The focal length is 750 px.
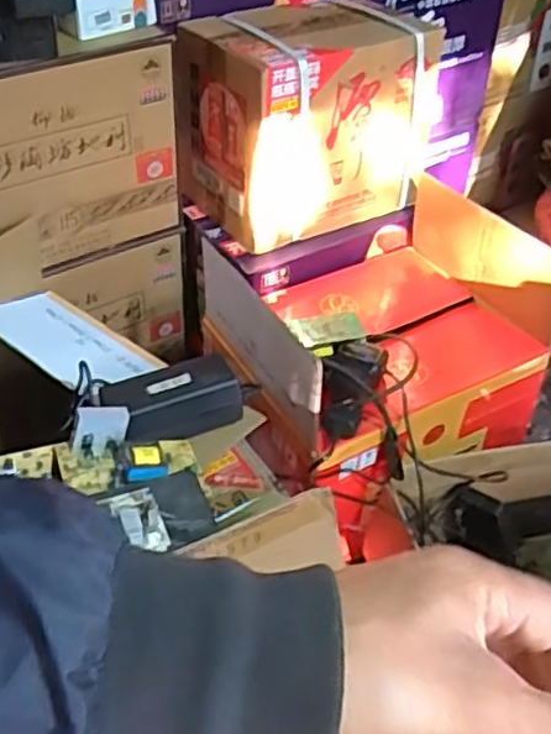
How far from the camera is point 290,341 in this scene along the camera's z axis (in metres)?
0.90

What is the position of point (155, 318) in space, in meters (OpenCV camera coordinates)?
(-0.207, -0.087, 1.258)

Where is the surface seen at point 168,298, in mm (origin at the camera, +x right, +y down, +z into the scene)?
(-182, -119, 1247)

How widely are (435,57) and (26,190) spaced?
0.61m

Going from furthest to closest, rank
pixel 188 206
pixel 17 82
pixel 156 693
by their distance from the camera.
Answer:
pixel 188 206
pixel 17 82
pixel 156 693

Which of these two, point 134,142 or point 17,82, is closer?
point 17,82

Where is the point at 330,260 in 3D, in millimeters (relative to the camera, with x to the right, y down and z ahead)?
(80, -167, 1144)

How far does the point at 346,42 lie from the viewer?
39.82 inches

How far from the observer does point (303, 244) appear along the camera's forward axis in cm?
112.1

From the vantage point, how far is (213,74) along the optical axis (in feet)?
3.31

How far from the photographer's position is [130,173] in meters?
1.06

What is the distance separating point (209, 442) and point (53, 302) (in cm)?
36.2

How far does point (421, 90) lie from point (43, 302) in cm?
63.2

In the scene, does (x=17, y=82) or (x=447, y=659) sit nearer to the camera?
(x=447, y=659)

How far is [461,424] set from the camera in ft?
3.41

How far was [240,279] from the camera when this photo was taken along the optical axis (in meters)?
1.01

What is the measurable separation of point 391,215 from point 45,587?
1.03 metres

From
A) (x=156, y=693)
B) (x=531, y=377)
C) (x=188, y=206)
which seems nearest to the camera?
(x=156, y=693)

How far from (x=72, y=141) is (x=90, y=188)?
0.268 feet

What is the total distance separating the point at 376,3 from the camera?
113.6 centimetres

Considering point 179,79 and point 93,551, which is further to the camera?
point 179,79

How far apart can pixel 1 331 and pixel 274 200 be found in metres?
0.42

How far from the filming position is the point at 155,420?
83.1 cm
